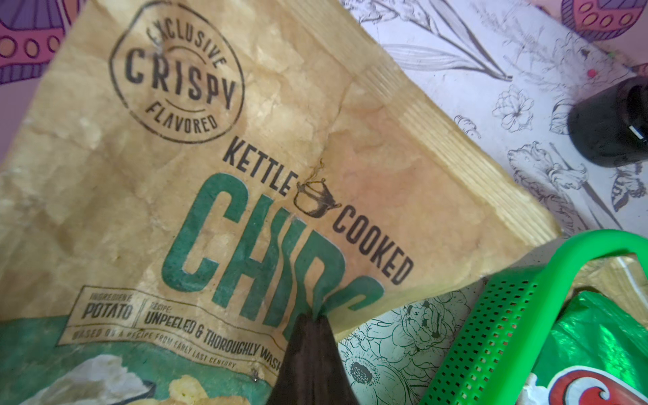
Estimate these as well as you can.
Which of the two, point x=567, y=186 or point x=532, y=318, is further from the camera?
That's point x=567, y=186.
Find the distance between point x=104, y=168 and the camera.
Depth: 78 millimetres.
How far do you reckon point x=104, y=168 is from point x=567, y=186?
Just about 436 millimetres.
Depth to point x=536, y=315, please.
Its depth is about 146 millimetres.
